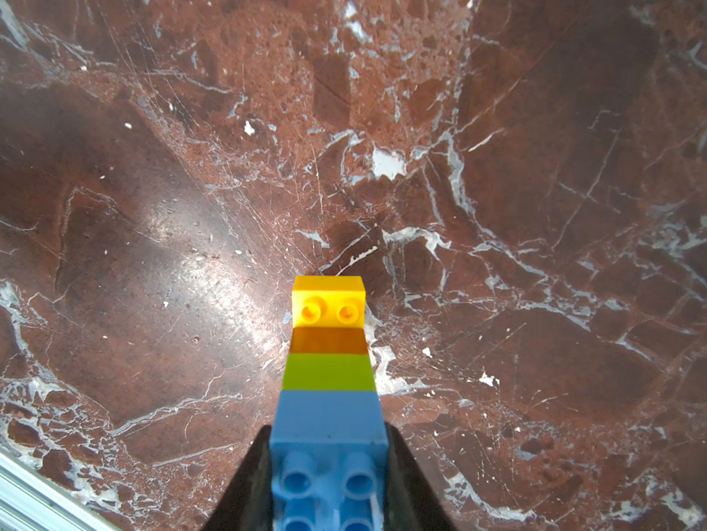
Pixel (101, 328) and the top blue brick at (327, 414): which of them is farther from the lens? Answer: Pixel (101, 328).
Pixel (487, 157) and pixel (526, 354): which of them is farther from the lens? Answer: Pixel (526, 354).
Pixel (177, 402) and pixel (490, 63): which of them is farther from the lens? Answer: Pixel (177, 402).
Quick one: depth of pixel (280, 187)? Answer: 16.8 centimeters.
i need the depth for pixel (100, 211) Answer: 16.0 centimeters.
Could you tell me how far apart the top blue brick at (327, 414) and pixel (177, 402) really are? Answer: 17.3 centimeters.
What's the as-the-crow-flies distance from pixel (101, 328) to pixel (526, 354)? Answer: 28.6 centimeters.
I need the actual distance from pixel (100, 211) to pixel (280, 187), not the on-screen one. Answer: 10.6 centimeters.
